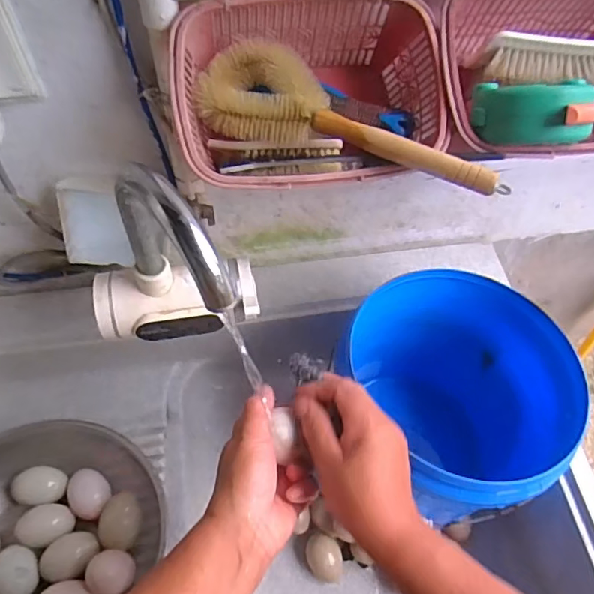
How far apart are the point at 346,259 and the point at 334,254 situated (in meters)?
0.020

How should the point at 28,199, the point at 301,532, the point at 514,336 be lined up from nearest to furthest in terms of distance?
the point at 28,199
the point at 514,336
the point at 301,532

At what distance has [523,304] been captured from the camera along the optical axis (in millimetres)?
609

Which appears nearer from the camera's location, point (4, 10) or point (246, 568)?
point (246, 568)

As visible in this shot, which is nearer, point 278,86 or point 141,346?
point 278,86

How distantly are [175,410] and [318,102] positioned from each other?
0.460 m

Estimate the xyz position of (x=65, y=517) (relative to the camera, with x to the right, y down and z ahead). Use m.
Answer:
(-0.261, 0.249, 0.587)

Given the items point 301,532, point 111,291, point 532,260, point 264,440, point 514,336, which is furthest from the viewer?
point 532,260

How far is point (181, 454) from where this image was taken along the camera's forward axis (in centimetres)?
67.4

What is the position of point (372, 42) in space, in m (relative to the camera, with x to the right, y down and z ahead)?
(0.068, -0.230, 0.470)

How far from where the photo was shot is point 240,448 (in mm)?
389

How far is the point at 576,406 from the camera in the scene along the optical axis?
547 mm

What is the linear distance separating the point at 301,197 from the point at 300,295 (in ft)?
0.461

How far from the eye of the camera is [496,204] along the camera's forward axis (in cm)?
71.6

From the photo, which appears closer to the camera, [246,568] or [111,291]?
[246,568]

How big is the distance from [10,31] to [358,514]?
45.5 centimetres

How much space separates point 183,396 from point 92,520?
0.634ft

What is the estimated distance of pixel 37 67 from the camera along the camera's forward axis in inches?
17.50

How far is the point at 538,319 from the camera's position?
23.76 inches

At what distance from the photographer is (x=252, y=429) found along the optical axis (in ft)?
1.295

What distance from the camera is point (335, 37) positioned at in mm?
457

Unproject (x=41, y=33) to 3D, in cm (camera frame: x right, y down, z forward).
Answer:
(-20.8, -21.5, 42.4)

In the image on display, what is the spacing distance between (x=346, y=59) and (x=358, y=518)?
39.7 centimetres
